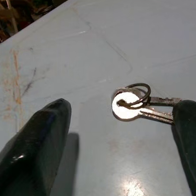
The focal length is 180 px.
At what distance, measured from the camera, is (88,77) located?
0.552 feet

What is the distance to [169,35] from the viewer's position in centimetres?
19.6

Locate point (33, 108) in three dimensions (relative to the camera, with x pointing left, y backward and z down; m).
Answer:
(0.055, -0.152, 0.009)

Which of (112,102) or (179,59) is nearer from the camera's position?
(112,102)

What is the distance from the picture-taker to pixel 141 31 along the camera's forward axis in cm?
21.5

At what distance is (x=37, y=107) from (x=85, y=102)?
0.042 m

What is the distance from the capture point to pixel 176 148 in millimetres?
103

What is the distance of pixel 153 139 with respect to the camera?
110 mm

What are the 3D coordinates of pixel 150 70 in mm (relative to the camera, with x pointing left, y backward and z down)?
(-48, -159, -26)

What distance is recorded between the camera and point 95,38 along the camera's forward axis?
22.3cm

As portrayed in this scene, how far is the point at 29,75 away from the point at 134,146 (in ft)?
0.451

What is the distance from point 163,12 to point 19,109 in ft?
0.745

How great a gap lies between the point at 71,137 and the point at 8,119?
6.2 centimetres

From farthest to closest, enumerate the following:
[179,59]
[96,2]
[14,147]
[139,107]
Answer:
[96,2] → [179,59] → [139,107] → [14,147]

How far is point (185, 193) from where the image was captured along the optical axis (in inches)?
3.40

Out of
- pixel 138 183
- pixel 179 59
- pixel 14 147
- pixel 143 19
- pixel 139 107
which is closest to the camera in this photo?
pixel 14 147

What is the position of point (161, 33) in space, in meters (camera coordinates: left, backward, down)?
(-0.076, -0.204, -0.077)

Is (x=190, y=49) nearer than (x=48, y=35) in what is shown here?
Yes

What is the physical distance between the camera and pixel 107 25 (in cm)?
24.6

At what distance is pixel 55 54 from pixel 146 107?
0.445 ft

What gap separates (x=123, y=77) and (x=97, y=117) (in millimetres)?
50

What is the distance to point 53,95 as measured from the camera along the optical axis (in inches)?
6.25
